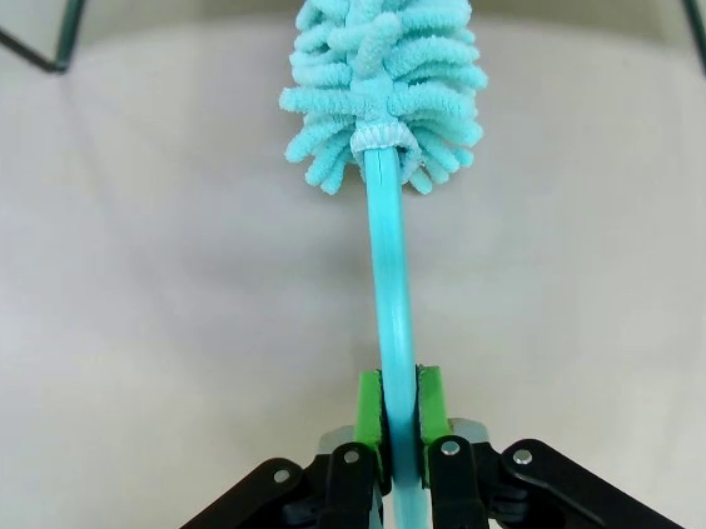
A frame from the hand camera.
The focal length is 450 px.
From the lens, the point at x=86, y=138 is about 21 cm away.
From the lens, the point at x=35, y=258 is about 21 cm away.
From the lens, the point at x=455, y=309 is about 21 cm away.
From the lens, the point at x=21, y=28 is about 21 cm away.
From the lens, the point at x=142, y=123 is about 21 cm away.
